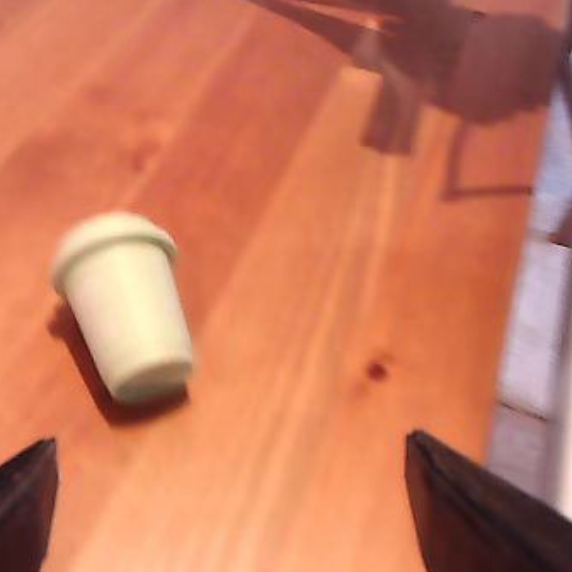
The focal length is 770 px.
Q: Give a pixel on the pale sage-green coffee capsule, and its distance along the optical axis in centimeters.
A: x=121, y=305, 20.2 centimeters
